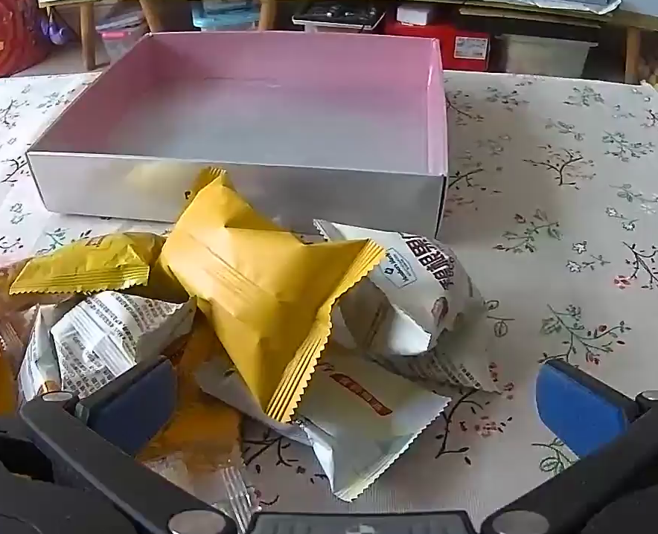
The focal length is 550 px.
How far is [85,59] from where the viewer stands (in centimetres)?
121.3

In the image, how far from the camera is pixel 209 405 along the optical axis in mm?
218

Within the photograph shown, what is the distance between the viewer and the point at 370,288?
0.645 feet

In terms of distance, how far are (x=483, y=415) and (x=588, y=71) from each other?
4.017ft

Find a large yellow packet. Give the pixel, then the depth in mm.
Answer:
(263, 300), 197 mm

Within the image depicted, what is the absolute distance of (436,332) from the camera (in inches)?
7.27

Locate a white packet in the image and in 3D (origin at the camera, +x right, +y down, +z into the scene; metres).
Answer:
(375,427), at (0.018, 0.063, 0.209)

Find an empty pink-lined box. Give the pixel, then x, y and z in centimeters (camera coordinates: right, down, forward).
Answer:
(286,92), at (-3.5, -14.1, 43.2)

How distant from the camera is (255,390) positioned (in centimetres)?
19.9

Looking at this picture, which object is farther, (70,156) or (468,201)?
(468,201)

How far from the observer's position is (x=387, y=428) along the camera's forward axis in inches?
8.29

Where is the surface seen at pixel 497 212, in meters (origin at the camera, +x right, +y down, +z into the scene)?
(0.102, -0.033, 0.324)

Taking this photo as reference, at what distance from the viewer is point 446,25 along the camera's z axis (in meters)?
1.067

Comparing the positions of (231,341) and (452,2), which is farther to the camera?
(452,2)

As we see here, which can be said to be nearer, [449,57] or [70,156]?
[70,156]

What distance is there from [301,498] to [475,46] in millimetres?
1096

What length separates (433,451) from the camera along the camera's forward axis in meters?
0.214

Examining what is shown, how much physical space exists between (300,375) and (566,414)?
4.18 inches

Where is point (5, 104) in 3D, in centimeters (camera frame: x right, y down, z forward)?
(-31.6, -15.1, 45.3)

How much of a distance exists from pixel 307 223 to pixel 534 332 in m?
0.133
